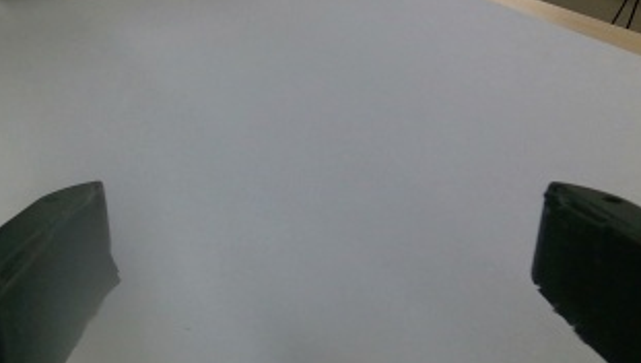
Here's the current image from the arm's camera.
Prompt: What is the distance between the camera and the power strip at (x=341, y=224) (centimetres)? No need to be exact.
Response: No power strip in this image

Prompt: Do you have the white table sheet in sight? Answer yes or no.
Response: Yes

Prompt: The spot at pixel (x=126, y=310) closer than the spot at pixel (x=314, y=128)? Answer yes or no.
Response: Yes

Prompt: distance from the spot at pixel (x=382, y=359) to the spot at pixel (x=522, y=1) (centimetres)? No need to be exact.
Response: 41

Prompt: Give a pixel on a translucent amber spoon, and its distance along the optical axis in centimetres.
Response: Not in the image

